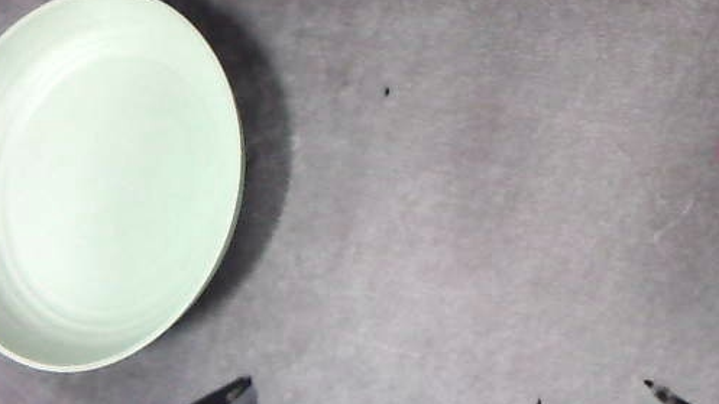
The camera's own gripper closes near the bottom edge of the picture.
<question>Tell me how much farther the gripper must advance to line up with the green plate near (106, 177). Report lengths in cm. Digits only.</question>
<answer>24.3</answer>
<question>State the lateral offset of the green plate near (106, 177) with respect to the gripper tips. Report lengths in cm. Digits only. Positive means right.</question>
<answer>-19.4</answer>
